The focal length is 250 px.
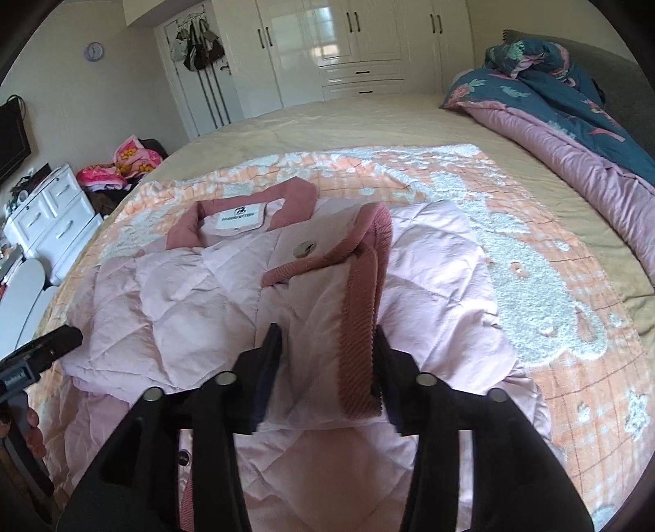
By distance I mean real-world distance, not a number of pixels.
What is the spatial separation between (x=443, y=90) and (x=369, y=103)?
1547 mm

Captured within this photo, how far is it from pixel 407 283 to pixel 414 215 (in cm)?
8.3

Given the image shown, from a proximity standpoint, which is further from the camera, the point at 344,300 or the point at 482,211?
the point at 482,211

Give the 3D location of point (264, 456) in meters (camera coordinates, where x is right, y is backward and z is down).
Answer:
(-0.041, -0.131, 0.126)

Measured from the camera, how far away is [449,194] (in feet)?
1.103

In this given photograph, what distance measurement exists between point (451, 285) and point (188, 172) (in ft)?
2.703

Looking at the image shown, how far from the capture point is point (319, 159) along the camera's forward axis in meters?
0.473

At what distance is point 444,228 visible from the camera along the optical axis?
0.206 m

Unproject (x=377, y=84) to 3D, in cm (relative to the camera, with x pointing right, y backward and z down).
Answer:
(47.7, -183.5, -171.6)

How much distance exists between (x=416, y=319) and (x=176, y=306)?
0.181m

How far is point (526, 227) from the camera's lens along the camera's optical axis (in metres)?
0.263

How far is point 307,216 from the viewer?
28.9 centimetres

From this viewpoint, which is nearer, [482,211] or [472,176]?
[482,211]

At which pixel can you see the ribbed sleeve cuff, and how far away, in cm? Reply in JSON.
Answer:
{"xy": [362, 310], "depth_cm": 10.4}

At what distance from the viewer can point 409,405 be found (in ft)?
0.216

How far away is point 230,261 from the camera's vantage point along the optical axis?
19.2 centimetres

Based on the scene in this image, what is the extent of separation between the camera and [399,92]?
1876 mm
